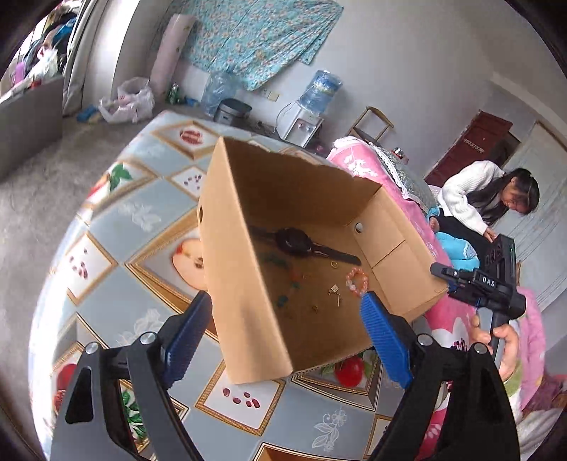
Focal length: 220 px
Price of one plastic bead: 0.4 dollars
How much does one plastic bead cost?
One plastic bead costs 0.4 dollars.
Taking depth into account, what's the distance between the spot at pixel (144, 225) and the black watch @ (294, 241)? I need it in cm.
about 19.3 centimetres
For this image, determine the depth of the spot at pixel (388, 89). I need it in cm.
about 157.8 centimetres
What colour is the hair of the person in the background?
The person's hair is black.
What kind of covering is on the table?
A tablecloth printed with fruit and framed squares
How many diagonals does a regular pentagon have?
A regular pentagon has five diagonals.
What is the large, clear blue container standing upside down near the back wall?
A water cooler bottle
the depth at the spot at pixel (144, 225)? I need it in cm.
about 21.4 centimetres
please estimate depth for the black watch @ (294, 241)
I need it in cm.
about 29.5 centimetres
